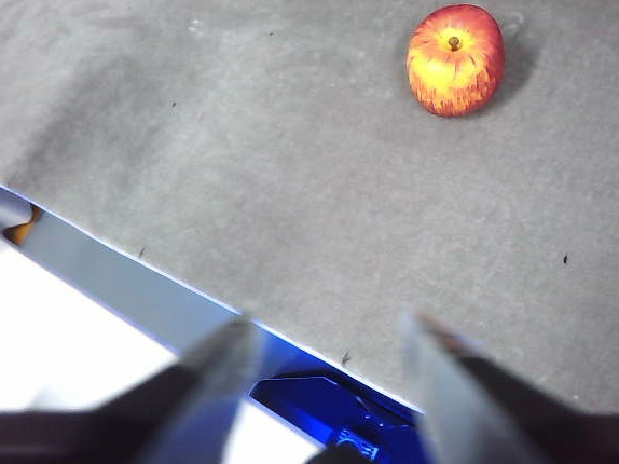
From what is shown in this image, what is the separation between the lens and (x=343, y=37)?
450mm

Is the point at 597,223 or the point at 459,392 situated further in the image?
the point at 597,223

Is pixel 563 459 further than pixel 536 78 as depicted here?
No

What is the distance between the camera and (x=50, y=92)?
590 mm

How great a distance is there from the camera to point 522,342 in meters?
0.30

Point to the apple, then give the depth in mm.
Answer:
[454, 59], 324 mm

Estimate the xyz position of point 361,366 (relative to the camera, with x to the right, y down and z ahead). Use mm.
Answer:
(37, 94, 339)

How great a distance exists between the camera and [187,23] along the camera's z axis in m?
0.54

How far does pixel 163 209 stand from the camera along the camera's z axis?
1.502 feet

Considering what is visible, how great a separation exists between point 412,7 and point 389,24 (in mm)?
25

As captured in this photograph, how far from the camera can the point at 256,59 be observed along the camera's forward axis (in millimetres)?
482

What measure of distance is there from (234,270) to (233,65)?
0.712 ft

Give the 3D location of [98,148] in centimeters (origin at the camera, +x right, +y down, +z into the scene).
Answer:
(-22.0, -8.8, 52.2)

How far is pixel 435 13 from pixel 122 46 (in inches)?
15.07

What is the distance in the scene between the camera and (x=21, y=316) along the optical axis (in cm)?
47.6

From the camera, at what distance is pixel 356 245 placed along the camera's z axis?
1.222 ft

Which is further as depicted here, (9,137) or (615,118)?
(9,137)

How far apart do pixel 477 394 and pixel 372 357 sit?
0.26m
